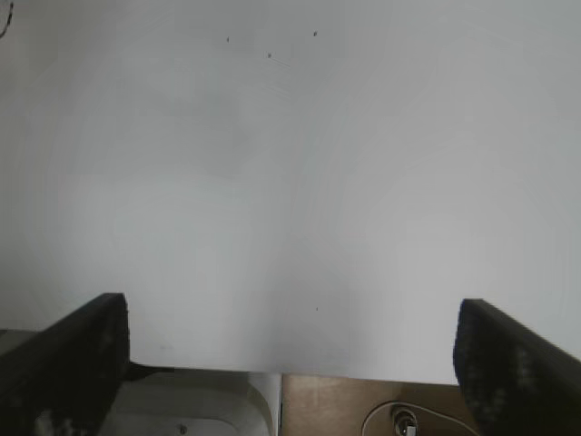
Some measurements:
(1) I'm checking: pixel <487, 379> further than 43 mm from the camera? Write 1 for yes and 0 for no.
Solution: 1
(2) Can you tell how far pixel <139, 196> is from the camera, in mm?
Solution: ~356 mm.
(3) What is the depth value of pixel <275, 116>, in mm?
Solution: ~352 mm.
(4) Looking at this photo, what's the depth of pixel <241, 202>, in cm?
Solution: ~35.4 cm.
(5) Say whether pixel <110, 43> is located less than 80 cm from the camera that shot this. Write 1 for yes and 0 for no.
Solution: 1
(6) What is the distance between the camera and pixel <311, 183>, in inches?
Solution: ~13.9 in.
